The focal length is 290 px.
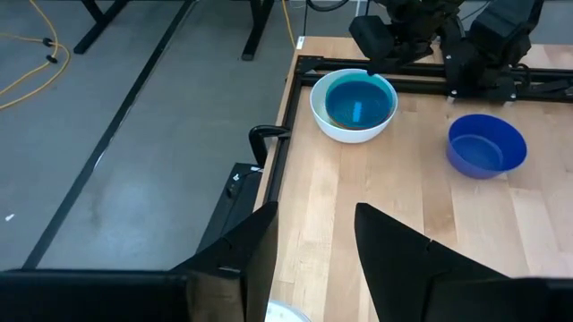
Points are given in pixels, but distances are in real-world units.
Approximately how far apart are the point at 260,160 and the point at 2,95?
2429 millimetres

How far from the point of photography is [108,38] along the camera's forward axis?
2.254 m

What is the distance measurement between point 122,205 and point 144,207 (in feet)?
0.421

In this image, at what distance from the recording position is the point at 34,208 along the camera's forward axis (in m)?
1.509

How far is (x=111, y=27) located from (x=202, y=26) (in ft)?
2.576

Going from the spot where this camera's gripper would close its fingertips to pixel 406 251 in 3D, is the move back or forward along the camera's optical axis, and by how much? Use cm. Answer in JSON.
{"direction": "back", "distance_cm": 4.1}

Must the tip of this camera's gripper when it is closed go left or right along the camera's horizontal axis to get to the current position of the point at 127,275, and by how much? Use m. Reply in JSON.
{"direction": "left", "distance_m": 0.030}

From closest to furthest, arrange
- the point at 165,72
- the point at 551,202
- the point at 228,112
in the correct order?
1. the point at 551,202
2. the point at 228,112
3. the point at 165,72

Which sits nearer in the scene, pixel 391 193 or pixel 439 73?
pixel 391 193

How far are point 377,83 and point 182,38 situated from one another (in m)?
2.063

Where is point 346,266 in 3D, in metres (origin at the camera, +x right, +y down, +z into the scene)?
(0.085, 0.154, 0.432)

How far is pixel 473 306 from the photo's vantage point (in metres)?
0.047

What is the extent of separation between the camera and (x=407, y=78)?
0.631 metres

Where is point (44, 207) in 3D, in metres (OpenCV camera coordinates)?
(-1.288, 0.231, 1.508)

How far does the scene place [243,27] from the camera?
7.184 ft

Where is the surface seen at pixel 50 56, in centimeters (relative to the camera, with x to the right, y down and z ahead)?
(-181.3, -81.6, 217.9)

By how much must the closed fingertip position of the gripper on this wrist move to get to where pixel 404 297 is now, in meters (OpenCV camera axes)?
(0.018, 0.013, -0.040)

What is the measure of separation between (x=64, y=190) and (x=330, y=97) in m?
1.663

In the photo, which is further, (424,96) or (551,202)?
(424,96)

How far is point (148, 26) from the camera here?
230.1 centimetres

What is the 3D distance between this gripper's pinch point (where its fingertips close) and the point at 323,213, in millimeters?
378

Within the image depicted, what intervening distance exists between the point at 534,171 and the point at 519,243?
14.2 cm

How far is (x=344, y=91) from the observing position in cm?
56.4

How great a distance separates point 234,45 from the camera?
6.831 ft

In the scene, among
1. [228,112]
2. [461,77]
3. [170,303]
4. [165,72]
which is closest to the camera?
[170,303]

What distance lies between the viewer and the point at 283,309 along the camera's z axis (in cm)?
22.4
